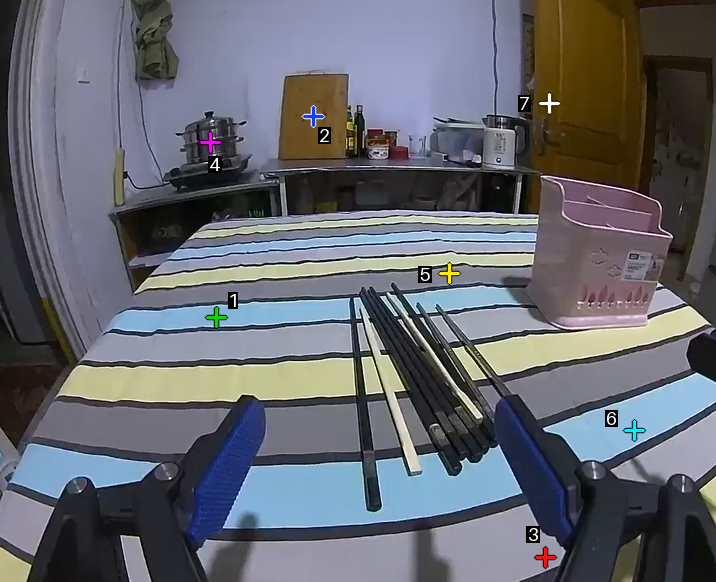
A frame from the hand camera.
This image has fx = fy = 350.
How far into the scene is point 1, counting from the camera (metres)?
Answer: About 0.34 meters.
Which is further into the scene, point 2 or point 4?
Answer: Probably point 2.
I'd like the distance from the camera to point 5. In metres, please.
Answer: Estimated at 0.42 meters.
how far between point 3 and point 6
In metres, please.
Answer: Estimated: 0.13 meters.
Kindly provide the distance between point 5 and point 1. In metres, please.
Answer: ~0.28 meters
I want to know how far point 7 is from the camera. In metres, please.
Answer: About 1.29 meters from the camera.
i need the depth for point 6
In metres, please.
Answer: About 0.18 meters from the camera.
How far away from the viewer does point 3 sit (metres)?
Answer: Approximately 0.12 meters.
